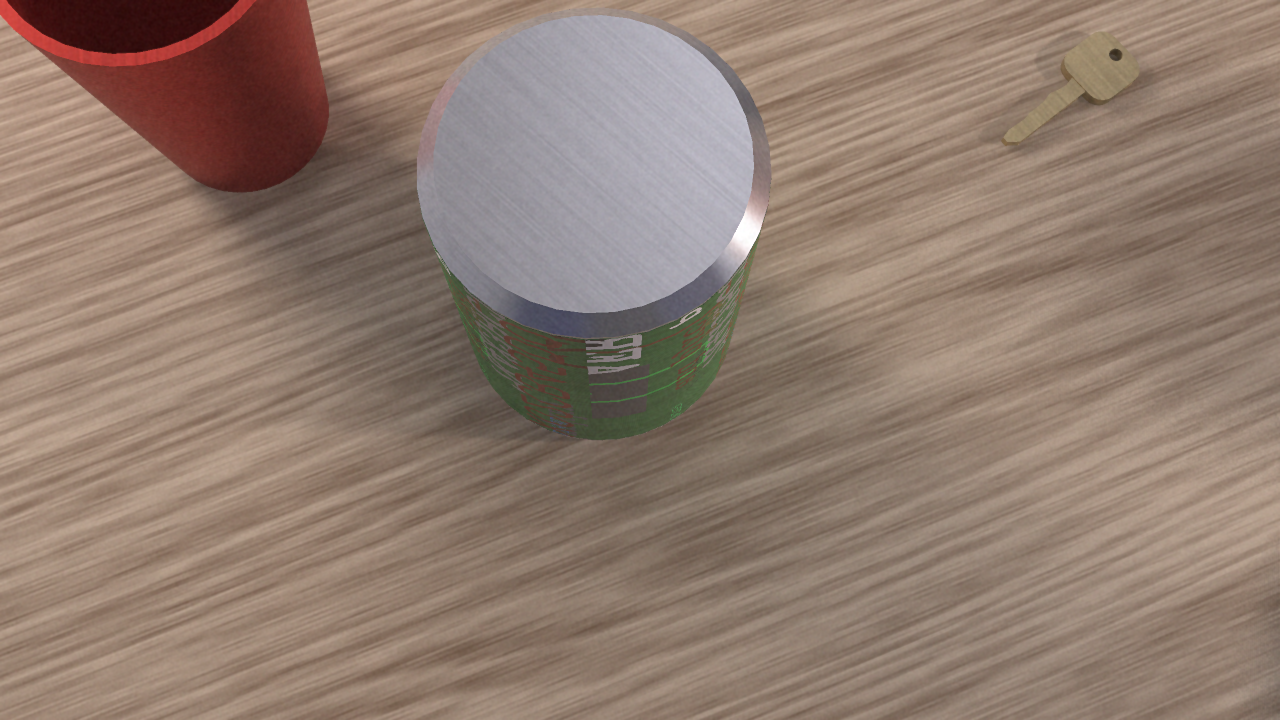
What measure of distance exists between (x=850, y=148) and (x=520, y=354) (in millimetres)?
145

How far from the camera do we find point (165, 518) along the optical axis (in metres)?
0.378

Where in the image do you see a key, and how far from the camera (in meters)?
[1083, 80], 0.411 meters

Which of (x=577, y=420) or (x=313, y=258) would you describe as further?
(x=313, y=258)

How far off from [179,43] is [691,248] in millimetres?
122

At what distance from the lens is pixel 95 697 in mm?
366

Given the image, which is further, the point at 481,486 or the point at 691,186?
the point at 481,486

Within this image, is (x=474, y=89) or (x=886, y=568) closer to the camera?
(x=474, y=89)

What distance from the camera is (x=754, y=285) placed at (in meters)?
0.398

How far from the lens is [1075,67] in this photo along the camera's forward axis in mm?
412

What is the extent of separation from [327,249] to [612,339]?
0.144 metres

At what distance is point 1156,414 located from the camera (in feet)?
1.278

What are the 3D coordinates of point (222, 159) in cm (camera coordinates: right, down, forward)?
(-11.1, -5.3, 37.2)

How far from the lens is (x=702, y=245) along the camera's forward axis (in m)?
0.284

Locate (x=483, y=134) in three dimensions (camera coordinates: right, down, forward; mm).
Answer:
(-32, -47, 290)

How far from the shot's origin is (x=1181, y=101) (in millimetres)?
414

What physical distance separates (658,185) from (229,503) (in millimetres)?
165

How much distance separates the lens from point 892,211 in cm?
40.4
